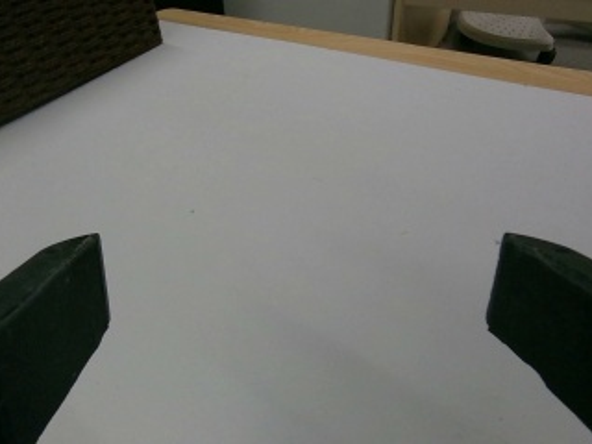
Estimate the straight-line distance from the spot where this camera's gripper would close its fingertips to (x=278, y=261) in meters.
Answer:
0.133

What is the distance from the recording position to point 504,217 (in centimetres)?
26.0

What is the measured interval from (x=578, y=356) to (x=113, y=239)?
25.7 cm

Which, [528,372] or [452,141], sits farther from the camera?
[452,141]

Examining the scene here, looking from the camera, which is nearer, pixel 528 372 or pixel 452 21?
pixel 528 372

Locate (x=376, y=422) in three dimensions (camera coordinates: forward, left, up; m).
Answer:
(0.177, -0.034, -0.087)

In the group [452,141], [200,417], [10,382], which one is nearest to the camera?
[10,382]

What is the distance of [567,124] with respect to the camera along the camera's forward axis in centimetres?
32.6

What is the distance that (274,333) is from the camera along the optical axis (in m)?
0.210

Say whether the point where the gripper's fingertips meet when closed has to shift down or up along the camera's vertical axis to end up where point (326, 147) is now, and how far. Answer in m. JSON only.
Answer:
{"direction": "up", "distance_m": 0.066}

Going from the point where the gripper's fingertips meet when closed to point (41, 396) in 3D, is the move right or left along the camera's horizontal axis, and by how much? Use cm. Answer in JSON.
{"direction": "left", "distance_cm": 4.4}

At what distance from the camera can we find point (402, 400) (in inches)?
7.21

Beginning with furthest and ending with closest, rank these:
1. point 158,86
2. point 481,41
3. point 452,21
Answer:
point 452,21 → point 481,41 → point 158,86

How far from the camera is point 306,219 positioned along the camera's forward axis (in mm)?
269

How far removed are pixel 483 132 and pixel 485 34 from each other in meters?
1.492

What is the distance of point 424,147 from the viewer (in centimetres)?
31.8

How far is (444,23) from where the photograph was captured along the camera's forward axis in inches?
67.93

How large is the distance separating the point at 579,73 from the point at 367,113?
0.220 meters

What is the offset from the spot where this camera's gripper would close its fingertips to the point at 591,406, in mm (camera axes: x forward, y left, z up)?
(-36, -54, -27)

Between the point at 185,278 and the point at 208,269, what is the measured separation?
0.014 m

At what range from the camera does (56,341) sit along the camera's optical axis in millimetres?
71

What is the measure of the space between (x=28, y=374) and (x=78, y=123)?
38.4cm

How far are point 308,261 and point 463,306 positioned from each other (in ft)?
0.283

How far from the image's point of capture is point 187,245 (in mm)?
258

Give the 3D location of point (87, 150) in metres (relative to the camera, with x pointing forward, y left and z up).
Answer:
(0.346, 0.187, 0.064)

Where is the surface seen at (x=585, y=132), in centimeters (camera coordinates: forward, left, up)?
(31.7, -21.4, 6.7)

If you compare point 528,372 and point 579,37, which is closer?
point 528,372
